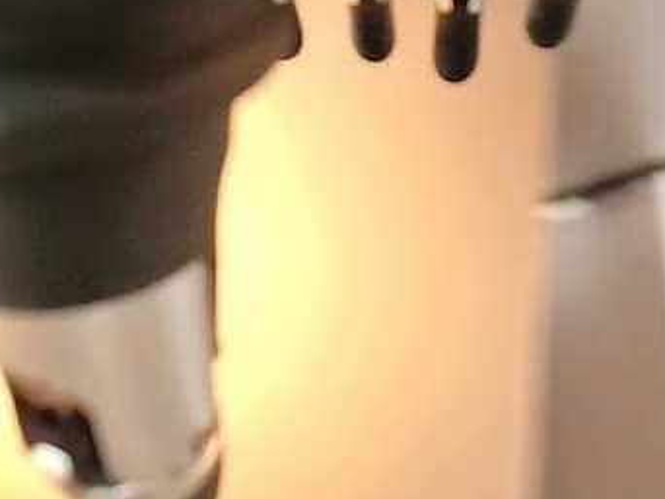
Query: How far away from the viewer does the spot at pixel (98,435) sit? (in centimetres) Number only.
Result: 10.5
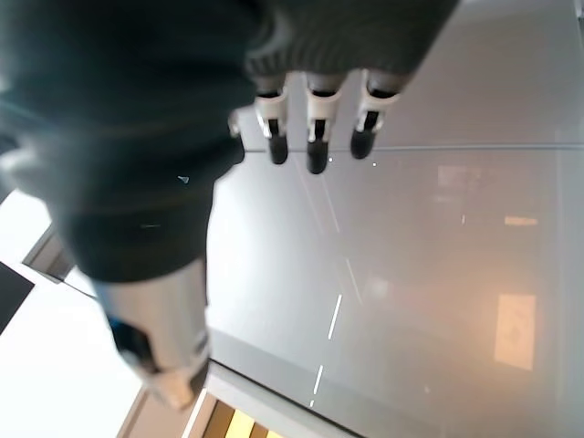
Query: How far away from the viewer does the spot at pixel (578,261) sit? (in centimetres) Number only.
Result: 26.8
